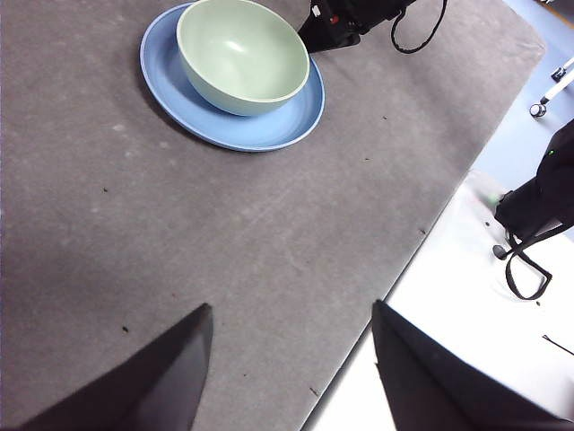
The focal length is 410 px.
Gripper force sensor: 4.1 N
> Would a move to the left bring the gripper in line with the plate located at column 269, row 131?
Yes
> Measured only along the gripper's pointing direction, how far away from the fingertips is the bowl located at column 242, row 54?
41.8 centimeters
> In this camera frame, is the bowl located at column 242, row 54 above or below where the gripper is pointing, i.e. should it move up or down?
Up
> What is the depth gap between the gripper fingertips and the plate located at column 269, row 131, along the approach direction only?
34.7 centimeters
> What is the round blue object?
A plate or shallow dish
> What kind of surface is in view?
A grey-brown speckled tabletop
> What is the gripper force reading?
4.1 N
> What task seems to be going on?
Handling or arranging dishes
